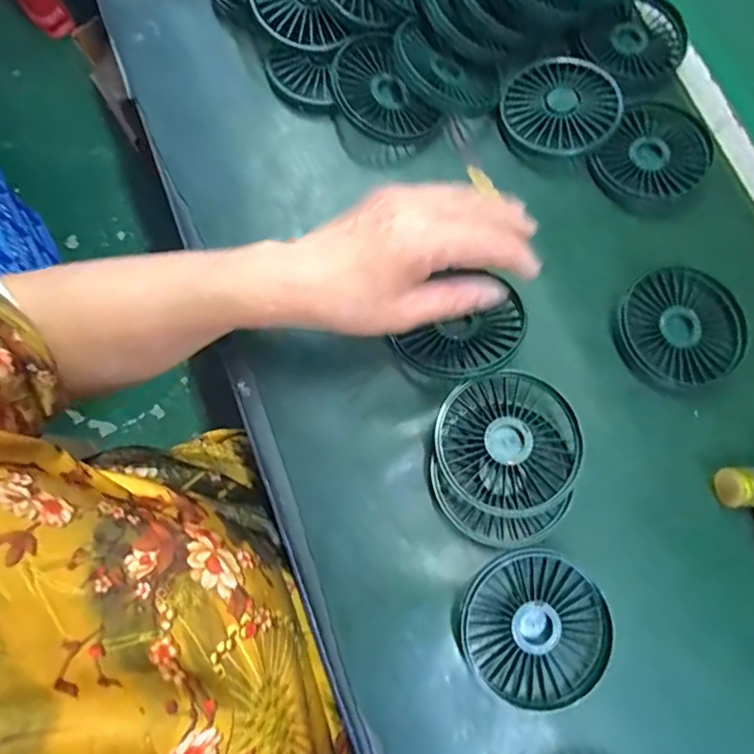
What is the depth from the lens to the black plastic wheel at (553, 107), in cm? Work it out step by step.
Edges: (497, 107), (624, 107)
Real size parallel to the image plane ≈ 9.7 cm
Size in the image = 624 − 497 = 127 px
Focal length ≈ 500 px
Depth = focal length × real size / size in the image = 500 × 9.7 / 127 = 38.2 cm
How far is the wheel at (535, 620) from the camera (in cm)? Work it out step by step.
Edges: (534, 549), (534, 711)
Real size parallel to the image plane ≈ 9.6 cm
Size in the image = 711 − 549 = 162 px
Depth = focal length × real size / size in the image = 500 × 9.6 / 162 = 29.6 cm
